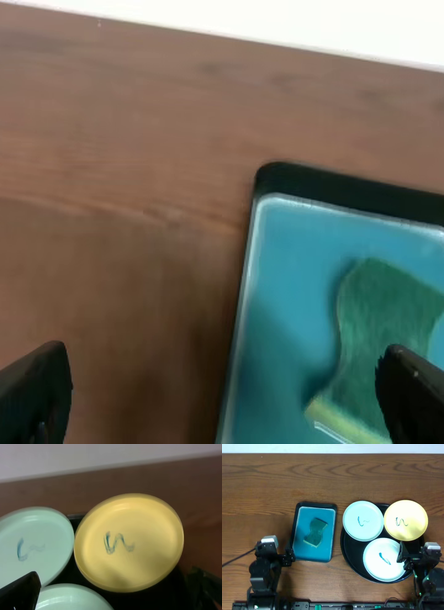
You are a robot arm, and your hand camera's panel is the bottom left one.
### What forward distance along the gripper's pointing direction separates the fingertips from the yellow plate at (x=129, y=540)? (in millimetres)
Something like 159 mm.

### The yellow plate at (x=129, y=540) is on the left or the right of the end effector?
I'm going with right.

